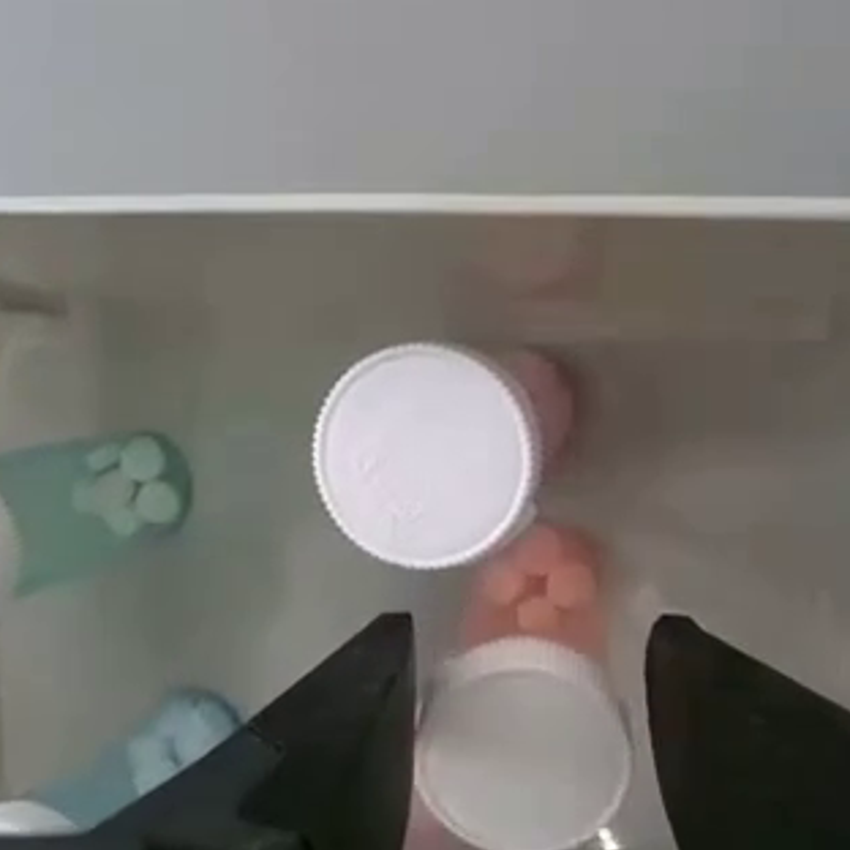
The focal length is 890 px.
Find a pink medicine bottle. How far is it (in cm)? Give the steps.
Pixel: (516, 739)
Endpoints: (431, 689), (608, 689)
Size in the image = 608 - 431 = 177 px
Real size ≈ 2.0 cm
Depth = focal length * real size / size in the image = 890 * 2.0 / 177 = 10.1 cm
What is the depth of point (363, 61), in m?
0.169
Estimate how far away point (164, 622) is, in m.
0.196
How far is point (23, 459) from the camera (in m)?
0.152
